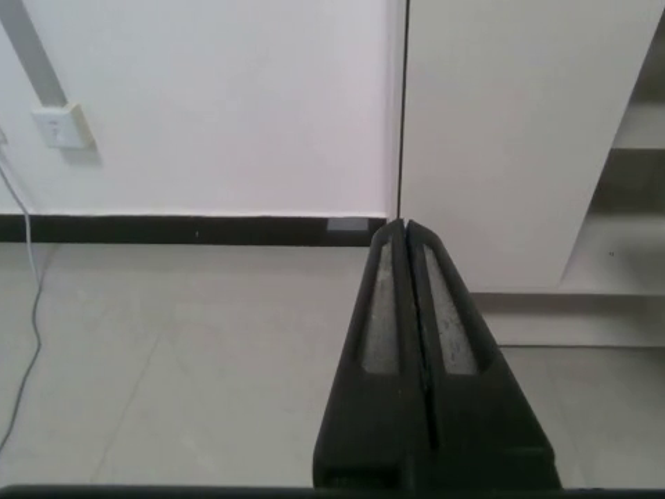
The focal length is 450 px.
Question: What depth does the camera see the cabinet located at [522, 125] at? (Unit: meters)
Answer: 0.502 m

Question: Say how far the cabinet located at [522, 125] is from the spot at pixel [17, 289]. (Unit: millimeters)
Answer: 956 mm

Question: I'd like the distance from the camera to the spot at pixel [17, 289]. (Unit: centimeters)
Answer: 92.6 cm

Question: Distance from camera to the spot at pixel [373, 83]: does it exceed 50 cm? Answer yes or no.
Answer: yes

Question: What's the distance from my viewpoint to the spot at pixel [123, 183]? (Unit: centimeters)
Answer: 91.8 cm

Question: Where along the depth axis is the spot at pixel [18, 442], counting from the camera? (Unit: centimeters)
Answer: 70.3 cm

